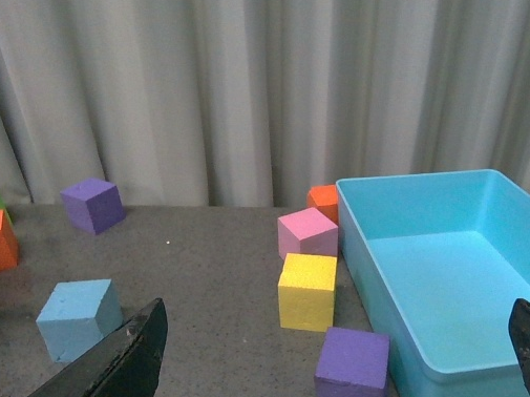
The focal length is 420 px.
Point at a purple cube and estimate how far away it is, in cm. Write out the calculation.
Position in the image: (352, 371)
Edges: (315, 376), (386, 381)
Apparent span = sqrt((386 - 315)^2 + (381 - 376)^2) = 71 px
True span ≈ 5.7 cm
Depth = focal length * true span / apparent span = 420 * 5.7 / 71 = 33.7 cm
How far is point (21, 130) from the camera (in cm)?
66.3
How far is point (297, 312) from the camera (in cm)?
45.1
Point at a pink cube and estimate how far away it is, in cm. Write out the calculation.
Position in the image: (308, 232)
Edges: (278, 234), (337, 231)
Apparent span = sqrt((337 - 278)^2 + (234 - 231)^2) = 59 px
True span ≈ 7.9 cm
Depth = focal length * true span / apparent span = 420 * 7.9 / 59 = 56.2 cm
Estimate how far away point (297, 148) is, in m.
0.71
